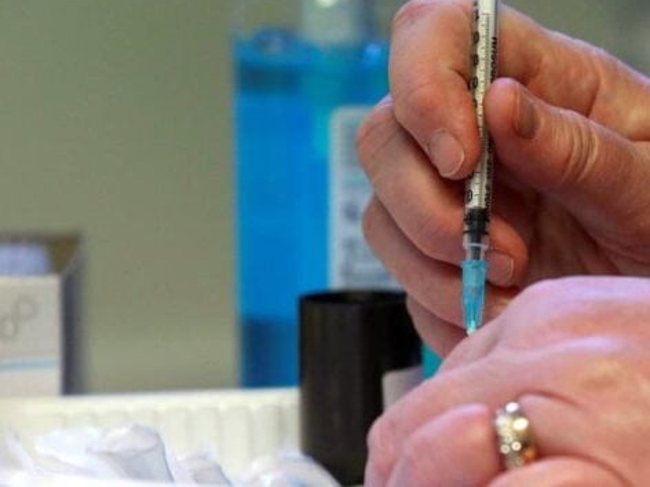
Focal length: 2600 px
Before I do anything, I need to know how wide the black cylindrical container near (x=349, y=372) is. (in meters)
0.037 m
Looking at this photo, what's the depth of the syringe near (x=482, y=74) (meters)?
0.738 m
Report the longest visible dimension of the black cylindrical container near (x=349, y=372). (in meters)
0.059 m
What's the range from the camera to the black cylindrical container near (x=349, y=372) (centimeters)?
82.5 cm
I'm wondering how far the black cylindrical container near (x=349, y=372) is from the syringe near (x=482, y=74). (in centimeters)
13.6 cm
